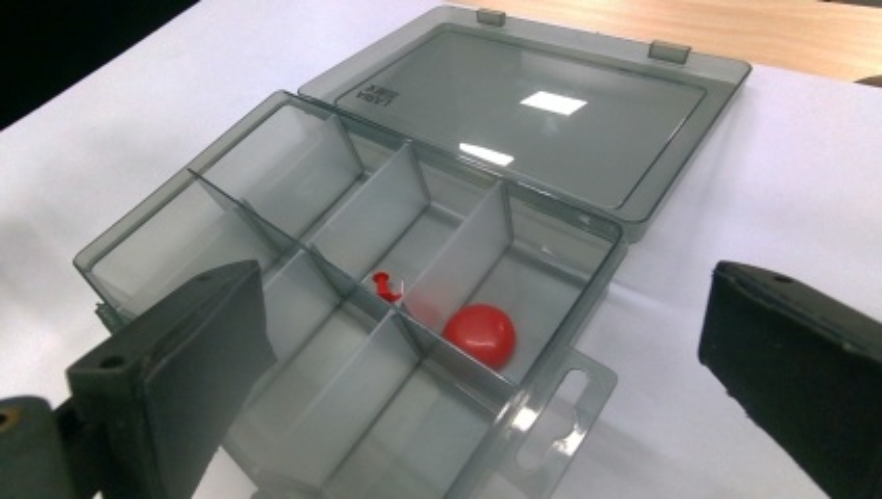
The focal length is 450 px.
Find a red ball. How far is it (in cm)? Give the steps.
Position in the image: (479, 335)
Endpoints: (457, 314), (513, 350)
Apparent size = sqrt((513 - 457)**2 + (350 - 314)**2) = 67 px
Real size ~ 2.6 cm
Distance from the camera = focal length * real size / apparent size = 450 * 2.6 / 67 = 17.5 cm
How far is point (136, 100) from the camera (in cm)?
36.1
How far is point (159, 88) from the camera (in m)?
0.364
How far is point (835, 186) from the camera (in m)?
0.185
